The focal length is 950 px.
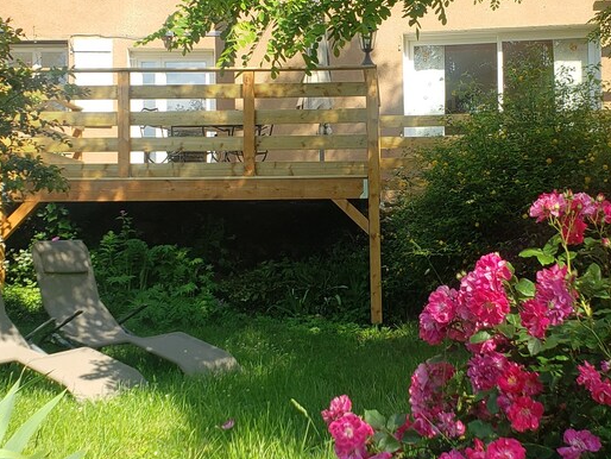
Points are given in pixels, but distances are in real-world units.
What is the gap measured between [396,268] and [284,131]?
4.61 m

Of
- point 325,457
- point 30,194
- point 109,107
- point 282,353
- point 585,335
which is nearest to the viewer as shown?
point 585,335

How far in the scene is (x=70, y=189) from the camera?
35.7ft

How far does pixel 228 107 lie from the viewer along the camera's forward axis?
565 inches

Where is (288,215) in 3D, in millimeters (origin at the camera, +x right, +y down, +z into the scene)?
(-212, -176, 12091)

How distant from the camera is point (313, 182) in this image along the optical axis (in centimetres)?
1030

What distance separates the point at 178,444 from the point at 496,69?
9.85 meters

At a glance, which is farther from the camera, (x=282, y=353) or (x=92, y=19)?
(x=92, y=19)

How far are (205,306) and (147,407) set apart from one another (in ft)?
14.7

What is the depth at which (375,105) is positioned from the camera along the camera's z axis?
10.4 m

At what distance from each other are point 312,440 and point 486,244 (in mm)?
5341

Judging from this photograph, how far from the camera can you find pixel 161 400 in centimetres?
591

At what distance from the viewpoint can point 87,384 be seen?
6131mm

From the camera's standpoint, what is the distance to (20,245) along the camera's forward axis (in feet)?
40.3

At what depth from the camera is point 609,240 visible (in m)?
2.86

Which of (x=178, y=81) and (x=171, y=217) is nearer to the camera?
(x=171, y=217)

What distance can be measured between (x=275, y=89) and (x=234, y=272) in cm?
237

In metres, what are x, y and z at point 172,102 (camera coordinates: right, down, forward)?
(-2.23, -2.14, 16.18)

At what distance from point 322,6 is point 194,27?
1.19m

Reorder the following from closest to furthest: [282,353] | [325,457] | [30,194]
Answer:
[325,457] < [282,353] < [30,194]

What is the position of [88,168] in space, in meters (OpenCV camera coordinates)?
(-2.50, -0.71, 11.15)

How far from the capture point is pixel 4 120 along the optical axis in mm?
7376

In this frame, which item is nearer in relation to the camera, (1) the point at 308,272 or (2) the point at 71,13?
(1) the point at 308,272
